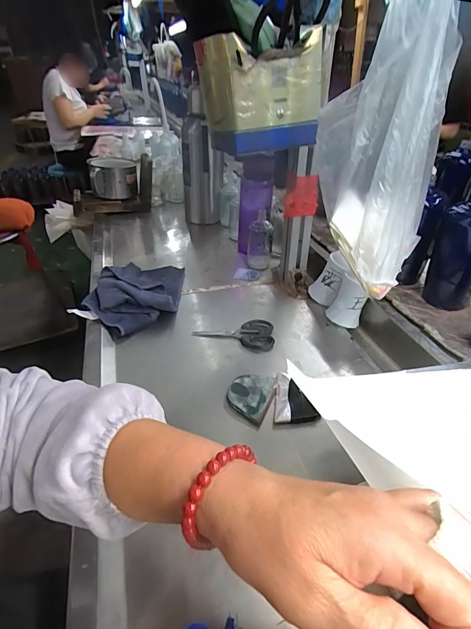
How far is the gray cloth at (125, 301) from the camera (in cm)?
65.6
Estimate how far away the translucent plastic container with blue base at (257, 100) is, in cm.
51.8
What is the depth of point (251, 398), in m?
0.464
